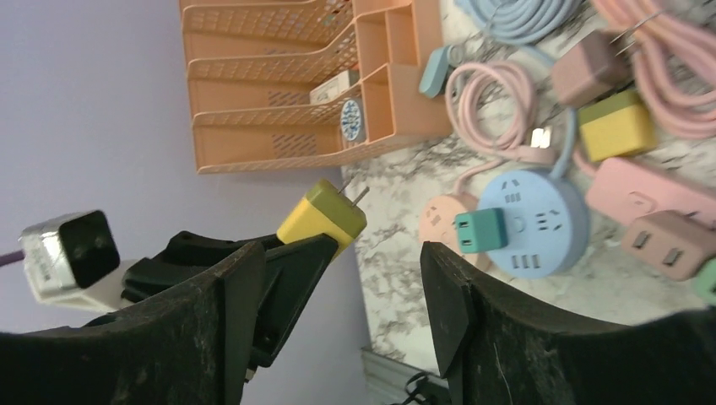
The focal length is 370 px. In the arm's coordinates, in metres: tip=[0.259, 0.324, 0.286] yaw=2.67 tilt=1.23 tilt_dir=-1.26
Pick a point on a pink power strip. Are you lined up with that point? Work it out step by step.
Pink power strip: at (635, 190)
Spot straight below the gripper: (651, 207)
Offset right in the picture ≈ -0.012 m
Offset up in the picture ≈ 0.011 m
Picture right, in the arm's axes = (cos(yaw), sin(yaw)) = (cos(2.67), sin(2.67)) = (-0.891, 0.454)
Picture up, in the arm's axes = (-sin(yaw), cos(yaw)) = (-0.454, -0.891)
Move = offset right × picture right + offset up × picture up = -0.012 × (-0.891, 0.454) + 0.011 × (-0.454, -0.891) = (0.006, -0.015) m
Goal = tip + move = (0.259, 0.324) + (0.006, -0.015) = (0.265, 0.309) m
Length of the move = √(0.006² + (-0.015)²) = 0.016 m
Lined up (within 0.02 m)? 0.016 < 0.02, so yes
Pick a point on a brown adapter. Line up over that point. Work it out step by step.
Brown adapter: at (590, 71)
Spot straight below the gripper: (651, 207)
Offset right in the picture ≈ -0.040 m
Offset up in the picture ≈ 0.099 m
Picture right, in the arm's axes = (cos(yaw), sin(yaw)) = (cos(2.67), sin(2.67)) = (-0.891, 0.454)
Picture up, in the arm's axes = (-sin(yaw), cos(yaw)) = (-0.454, -0.891)
Move = offset right × picture right + offset up × picture up = -0.040 × (-0.891, 0.454) + 0.099 × (-0.454, -0.891) = (-0.009, -0.106) m
Goal = tip + move = (0.259, 0.324) + (-0.009, -0.106) = (0.250, 0.218) m
Length of the move = √((-0.009)² + (-0.106)²) = 0.106 m
Already lined up (within 0.02 m)? 0.106 ≥ 0.02, so no
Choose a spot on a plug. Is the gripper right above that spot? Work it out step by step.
Plug: at (667, 240)
Spot straight below the gripper: (651, 207)
Offset right in the picture ≈ 0.028 m
Offset up in the picture ≈ -0.014 m
Picture right, in the arm's axes = (cos(yaw), sin(yaw)) = (cos(2.67), sin(2.67)) = (-0.891, 0.454)
Picture up, in the arm's axes = (-sin(yaw), cos(yaw)) = (-0.454, -0.891)
Move = offset right × picture right + offset up × picture up = 0.028 × (-0.891, 0.454) + (-0.014) × (-0.454, -0.891) = (-0.019, 0.025) m
Goal = tip + move = (0.259, 0.324) + (-0.019, 0.025) = (0.240, 0.349) m
Length of the move = √((-0.019)² + 0.025²) = 0.031 m
Lined up (within 0.02 m)? 0.031 ≥ 0.02, so no
